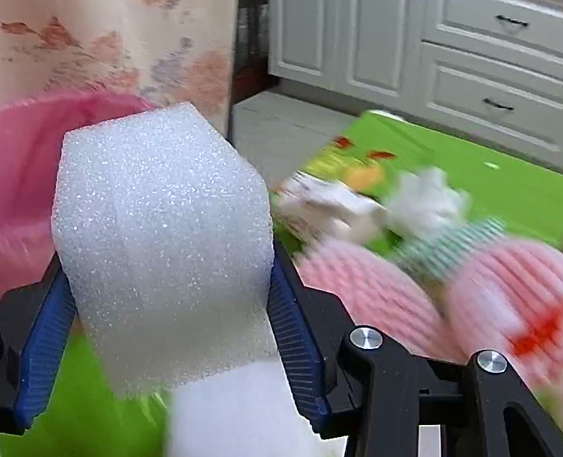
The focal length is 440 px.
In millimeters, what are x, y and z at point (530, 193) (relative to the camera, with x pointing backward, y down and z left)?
(-416, -22, -270)

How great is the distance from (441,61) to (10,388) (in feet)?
5.90

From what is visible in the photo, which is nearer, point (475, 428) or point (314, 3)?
point (475, 428)

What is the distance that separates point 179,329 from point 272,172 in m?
1.51

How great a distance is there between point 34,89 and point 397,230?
441 mm

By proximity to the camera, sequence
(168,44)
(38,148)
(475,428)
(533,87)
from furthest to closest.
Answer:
(533,87), (168,44), (38,148), (475,428)

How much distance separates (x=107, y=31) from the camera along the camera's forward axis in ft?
1.53

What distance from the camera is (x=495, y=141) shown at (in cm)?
161.6

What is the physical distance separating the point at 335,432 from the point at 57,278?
0.232 feet

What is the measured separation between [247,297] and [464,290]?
5.68 inches

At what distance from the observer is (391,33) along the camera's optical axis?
1.65 metres

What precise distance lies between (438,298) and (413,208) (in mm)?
95

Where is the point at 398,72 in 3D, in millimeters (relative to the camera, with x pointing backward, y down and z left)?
(-1722, -622, -514)

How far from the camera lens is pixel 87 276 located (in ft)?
0.33

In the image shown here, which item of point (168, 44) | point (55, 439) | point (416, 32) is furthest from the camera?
point (416, 32)

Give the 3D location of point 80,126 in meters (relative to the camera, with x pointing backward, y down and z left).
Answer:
(-0.403, -0.101, 0.203)

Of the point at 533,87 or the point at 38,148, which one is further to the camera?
the point at 533,87

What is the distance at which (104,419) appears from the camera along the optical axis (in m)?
0.22

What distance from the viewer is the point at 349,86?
74.90 inches

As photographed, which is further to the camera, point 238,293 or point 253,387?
point 253,387

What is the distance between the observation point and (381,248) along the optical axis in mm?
349

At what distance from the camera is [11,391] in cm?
6.1

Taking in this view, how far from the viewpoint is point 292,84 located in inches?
83.31
